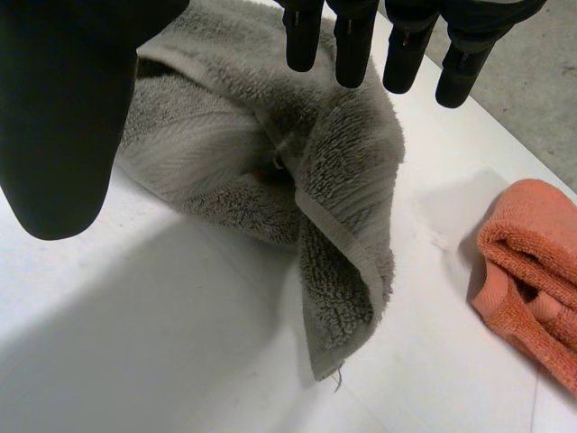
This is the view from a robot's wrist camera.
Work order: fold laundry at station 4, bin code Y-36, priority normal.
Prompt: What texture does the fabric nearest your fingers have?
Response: Fuzzy, looped terry with a flatter woven band

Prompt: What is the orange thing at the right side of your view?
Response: It is a folded orange towel.

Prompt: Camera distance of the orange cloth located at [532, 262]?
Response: 9.9 inches

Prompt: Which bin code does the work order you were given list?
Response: Y-36

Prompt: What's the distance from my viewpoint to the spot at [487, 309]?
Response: 10.1 inches

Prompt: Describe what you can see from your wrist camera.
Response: A crumpled grey towel lies on a white surface beneath black gripper fingers, with a folded orange towel off to the right. A plain grey floor shows past the edge of the surface in the upper right.

